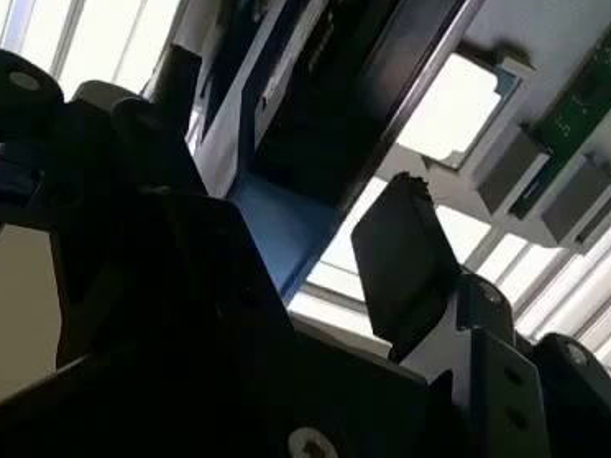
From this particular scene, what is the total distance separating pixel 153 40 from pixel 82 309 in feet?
0.619

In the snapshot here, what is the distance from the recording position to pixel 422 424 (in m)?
0.084

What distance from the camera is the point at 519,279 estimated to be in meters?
0.342

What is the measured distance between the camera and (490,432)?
0.080 metres

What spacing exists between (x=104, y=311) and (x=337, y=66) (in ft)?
0.178

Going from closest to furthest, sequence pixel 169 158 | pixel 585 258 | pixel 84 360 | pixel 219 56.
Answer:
pixel 84 360 < pixel 169 158 < pixel 219 56 < pixel 585 258

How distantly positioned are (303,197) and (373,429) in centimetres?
5.0

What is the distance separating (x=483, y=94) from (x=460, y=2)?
163 mm

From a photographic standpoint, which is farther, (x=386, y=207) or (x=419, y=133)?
(x=419, y=133)

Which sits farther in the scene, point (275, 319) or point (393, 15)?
point (393, 15)

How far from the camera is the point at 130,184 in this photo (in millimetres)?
93

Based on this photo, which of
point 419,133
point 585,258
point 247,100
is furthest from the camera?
point 585,258

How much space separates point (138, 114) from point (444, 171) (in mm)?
198

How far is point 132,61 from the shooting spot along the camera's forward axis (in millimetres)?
261

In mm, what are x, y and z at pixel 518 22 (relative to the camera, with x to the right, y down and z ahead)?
(83, -81, 252)

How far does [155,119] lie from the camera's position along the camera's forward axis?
0.361 ft

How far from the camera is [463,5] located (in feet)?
0.336

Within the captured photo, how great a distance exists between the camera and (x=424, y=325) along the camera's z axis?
0.403 feet

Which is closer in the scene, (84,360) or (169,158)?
(84,360)

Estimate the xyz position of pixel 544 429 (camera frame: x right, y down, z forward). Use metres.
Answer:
(0.030, 0.025, 0.086)

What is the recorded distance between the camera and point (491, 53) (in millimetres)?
259

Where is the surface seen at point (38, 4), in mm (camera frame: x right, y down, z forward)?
(-106, -89, 244)

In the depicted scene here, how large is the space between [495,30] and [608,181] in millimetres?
82
